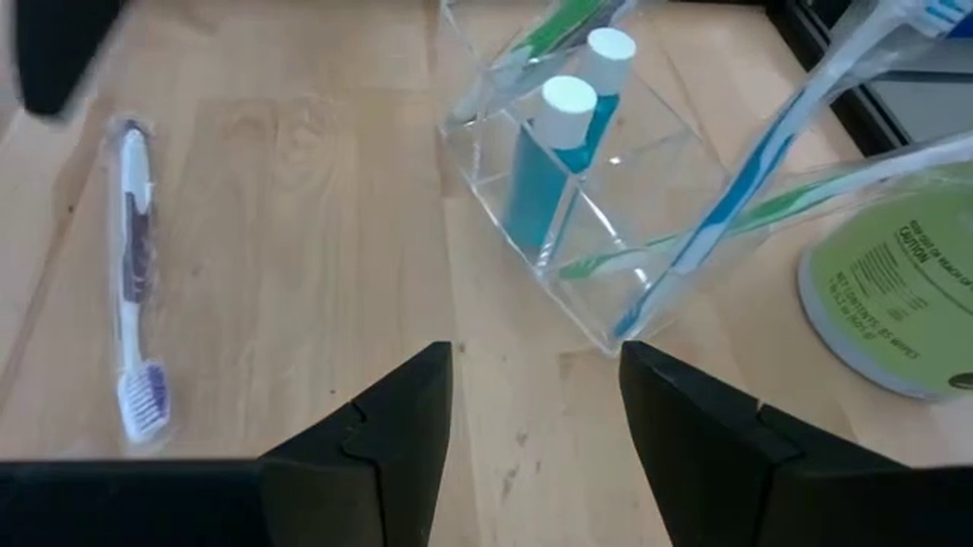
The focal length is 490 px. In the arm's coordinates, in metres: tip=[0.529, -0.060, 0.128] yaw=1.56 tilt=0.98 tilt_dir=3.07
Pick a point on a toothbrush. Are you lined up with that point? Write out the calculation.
Toothbrush: pixel (947, 151)
Where the gripper would land, going straight down: (486, 482)
Offset right in the picture ≈ 0.139 m
Offset up in the picture ≈ 0.078 m
Picture right, in the arm's axes = (cos(yaw), sin(yaw)) = (cos(1.56), sin(1.56)) = (0.011, 1.000)
Picture up, in the arm's axes = (-sin(yaw), cos(yaw)) = (-1.000, 0.011)
Move = offset right · picture right + offset up · picture up = 0.139 · (0.011, 1.000) + 0.078 · (-1.000, 0.011) = (-0.076, 0.140) m
Target = tip + move = (0.529, -0.060) + (-0.076, 0.140) = (0.453, 0.080) m
Length of the move = √((-0.076)² + 0.140²) = 0.159 m
Lined up (within 0.02 m)? 0.159 ≥ 0.02, so no
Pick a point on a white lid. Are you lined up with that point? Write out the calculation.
White lid: pixel (563, 120)
Where the gripper would land, going straight down: (486, 482)
Offset right in the picture ≈ 0.021 m
Offset up in the picture ≈ 0.114 m
Picture right, in the arm's axes = (cos(yaw), sin(yaw)) = (cos(1.56), sin(1.56)) = (0.011, 1.000)
Picture up, in the arm's axes = (-sin(yaw), cos(yaw)) = (-1.000, 0.011)
Move = offset right · picture right + offset up · picture up = 0.021 · (0.011, 1.000) + 0.114 · (-1.000, 0.011) = (-0.114, 0.022) m
Target = tip + move = (0.529, -0.060) + (-0.114, 0.022) = (0.415, -0.038) m
Length of the move = √((-0.114)² + 0.022²) = 0.116 m
Lined up (within 0.02 m)? 0.116 ≥ 0.02, so no
